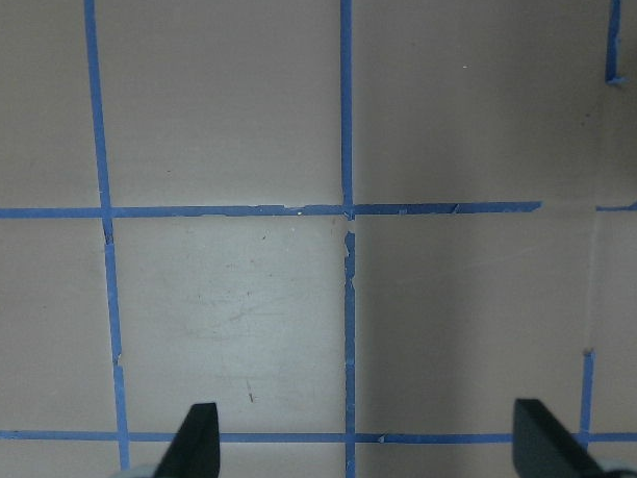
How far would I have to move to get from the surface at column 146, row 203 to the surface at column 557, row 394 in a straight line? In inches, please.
Approx. 17.8 in
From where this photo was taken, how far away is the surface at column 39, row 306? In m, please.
Approx. 0.502 m
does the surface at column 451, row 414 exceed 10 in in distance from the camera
Yes
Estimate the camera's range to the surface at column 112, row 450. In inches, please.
Approx. 20.7 in
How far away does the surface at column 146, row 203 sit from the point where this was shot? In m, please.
Approx. 0.478 m
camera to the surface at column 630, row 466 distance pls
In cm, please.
Approx. 49.5 cm
